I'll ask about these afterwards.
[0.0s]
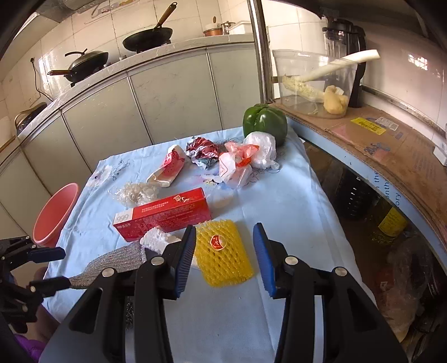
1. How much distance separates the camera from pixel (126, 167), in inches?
14.5
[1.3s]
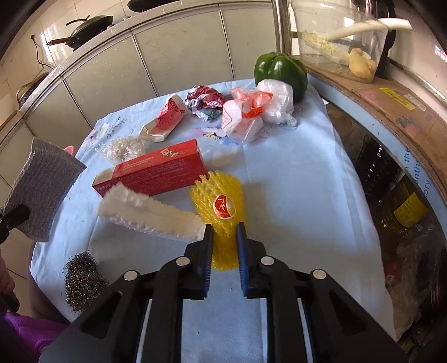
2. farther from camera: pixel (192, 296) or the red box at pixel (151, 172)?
red box at pixel (151, 172)
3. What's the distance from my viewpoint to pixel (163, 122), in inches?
9.4
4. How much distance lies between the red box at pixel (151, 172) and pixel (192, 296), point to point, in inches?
5.2
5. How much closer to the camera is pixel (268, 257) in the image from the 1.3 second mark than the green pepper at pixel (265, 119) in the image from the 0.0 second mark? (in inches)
7.7
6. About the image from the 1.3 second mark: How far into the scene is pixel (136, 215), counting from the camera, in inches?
4.5
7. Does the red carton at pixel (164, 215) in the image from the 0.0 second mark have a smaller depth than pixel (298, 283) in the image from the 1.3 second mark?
No
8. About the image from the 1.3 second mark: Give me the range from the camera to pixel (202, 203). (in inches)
5.2
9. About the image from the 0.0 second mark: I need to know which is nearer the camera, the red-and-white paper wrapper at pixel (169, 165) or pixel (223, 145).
red-and-white paper wrapper at pixel (169, 165)
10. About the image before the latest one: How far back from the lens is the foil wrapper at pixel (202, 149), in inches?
11.6
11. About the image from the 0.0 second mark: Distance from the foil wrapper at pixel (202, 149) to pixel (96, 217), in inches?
9.8
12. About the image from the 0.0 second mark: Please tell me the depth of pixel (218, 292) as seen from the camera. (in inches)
6.1
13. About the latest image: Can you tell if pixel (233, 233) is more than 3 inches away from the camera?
Yes
